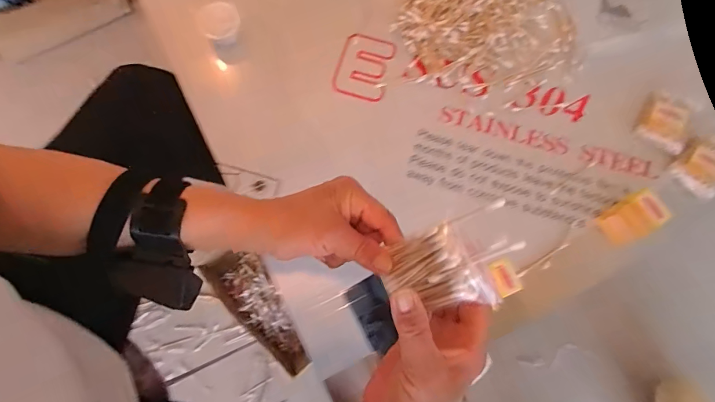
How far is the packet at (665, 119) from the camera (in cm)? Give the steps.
Edges: (640, 110), (688, 139)
Physical size ≈ 7.1 cm
Size in pixels = √((688 − 640)² + (139 − 110)²) = 56 px
Focal length ≈ 380 px
Depth = focal length × physical size / size in pixels = 380 × 7.1 / 56 = 48.2 cm
